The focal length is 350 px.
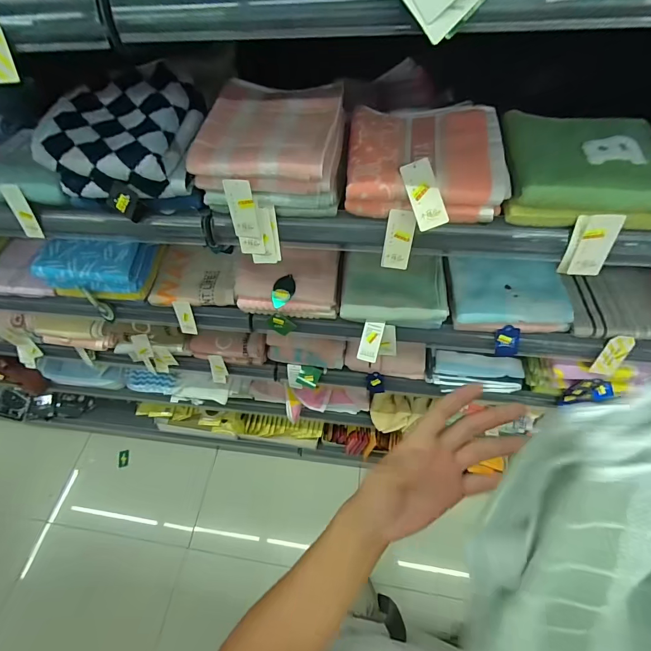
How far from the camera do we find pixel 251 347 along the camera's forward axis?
869mm

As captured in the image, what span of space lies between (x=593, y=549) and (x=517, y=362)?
1.982 ft

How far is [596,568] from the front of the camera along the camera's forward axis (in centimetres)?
23.7

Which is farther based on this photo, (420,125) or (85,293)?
(85,293)

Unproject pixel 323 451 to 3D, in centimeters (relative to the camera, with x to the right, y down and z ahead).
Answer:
(-0.8, 49.7, 139.0)

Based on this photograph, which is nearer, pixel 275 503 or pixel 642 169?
pixel 642 169

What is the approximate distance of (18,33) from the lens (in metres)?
0.33

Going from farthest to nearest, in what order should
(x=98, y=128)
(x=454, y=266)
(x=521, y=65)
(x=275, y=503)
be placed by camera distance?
(x=275, y=503), (x=521, y=65), (x=454, y=266), (x=98, y=128)

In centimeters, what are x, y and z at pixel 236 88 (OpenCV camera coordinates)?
(-12.3, -32.9, 49.0)

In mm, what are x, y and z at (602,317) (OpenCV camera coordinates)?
(484, -13, 619)

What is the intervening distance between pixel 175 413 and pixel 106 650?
2.883 feet

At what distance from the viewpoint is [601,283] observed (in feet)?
2.17

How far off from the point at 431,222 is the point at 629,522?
1.059ft

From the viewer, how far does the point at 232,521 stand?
1.64 meters

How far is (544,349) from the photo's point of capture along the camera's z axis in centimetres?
64.8

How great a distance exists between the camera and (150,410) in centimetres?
155.3

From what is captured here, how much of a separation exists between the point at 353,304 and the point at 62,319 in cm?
75.9

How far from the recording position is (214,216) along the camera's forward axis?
503mm

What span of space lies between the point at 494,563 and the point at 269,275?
53.5 cm

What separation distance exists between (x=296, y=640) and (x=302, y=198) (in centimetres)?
45.6

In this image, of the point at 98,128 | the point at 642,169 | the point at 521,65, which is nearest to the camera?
the point at 642,169

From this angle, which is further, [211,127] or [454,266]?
[454,266]

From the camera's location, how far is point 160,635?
1.36 m
